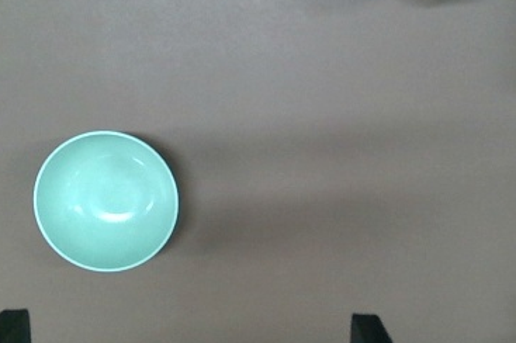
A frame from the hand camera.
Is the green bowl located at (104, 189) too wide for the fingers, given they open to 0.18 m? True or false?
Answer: false
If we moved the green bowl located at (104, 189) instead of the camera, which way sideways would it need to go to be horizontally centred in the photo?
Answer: right
